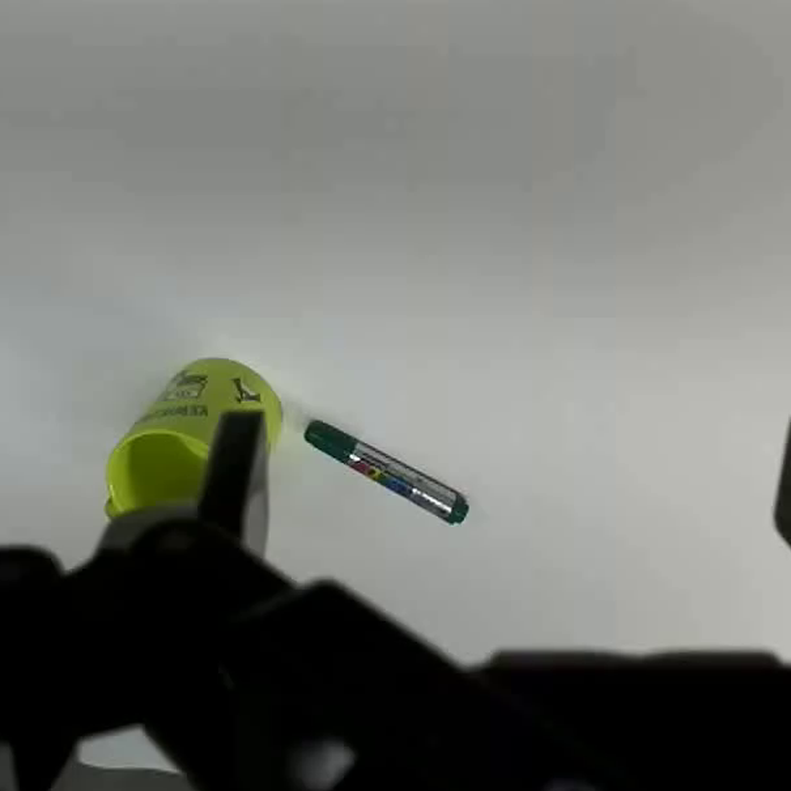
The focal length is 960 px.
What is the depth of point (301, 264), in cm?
59.9
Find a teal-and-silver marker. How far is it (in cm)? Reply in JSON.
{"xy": [387, 470], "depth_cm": 64.1}
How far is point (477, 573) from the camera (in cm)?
67.3
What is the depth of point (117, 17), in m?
0.556
